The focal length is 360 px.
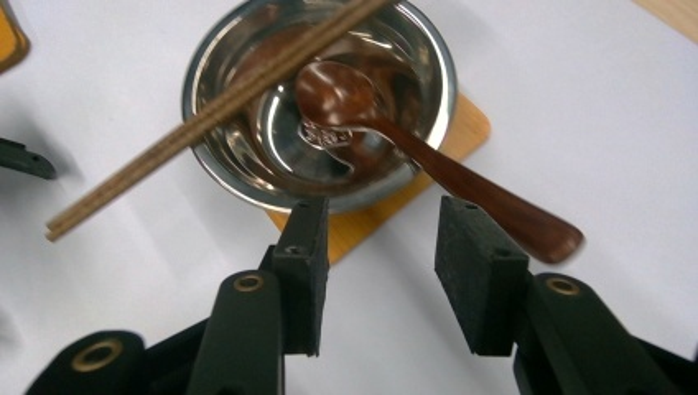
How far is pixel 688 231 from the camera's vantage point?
19.7 centimetres

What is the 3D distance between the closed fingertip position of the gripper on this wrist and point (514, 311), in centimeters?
5.0

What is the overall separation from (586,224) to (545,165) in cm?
4.0

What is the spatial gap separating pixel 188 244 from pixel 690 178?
0.965ft

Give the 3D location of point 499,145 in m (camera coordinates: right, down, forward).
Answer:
(0.092, -0.032, 0.218)

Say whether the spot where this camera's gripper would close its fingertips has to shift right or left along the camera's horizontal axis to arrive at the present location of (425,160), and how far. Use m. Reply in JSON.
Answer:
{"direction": "right", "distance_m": 0.024}

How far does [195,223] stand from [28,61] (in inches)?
7.20

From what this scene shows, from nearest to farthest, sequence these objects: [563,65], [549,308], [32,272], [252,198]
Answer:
[549,308], [252,198], [32,272], [563,65]

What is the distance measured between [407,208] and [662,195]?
146 mm

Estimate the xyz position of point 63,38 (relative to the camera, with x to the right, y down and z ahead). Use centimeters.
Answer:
(-20.8, -11.6, 25.9)

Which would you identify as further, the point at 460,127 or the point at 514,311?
the point at 460,127

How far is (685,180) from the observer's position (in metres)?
0.21

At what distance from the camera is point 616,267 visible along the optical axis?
193 mm

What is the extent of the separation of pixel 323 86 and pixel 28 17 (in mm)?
240

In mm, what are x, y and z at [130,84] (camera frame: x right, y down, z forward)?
(-150, -78, 244)

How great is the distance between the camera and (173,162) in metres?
0.23

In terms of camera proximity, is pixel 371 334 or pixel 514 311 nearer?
pixel 514 311

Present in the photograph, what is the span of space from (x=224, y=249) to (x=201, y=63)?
102 mm

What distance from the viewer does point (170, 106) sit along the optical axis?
0.24 meters

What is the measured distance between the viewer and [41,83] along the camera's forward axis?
0.816ft

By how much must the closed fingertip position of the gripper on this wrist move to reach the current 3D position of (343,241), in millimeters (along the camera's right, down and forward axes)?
(-12, 18, 88)

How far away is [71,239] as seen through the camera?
213mm

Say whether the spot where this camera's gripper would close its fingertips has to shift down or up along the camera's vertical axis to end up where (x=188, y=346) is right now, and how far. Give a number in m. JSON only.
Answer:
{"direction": "down", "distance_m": 0.020}

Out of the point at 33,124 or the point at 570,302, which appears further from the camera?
the point at 33,124

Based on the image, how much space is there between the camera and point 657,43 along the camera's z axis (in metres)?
0.23

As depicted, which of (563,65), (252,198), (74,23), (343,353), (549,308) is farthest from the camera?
(74,23)

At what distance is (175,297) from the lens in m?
0.20
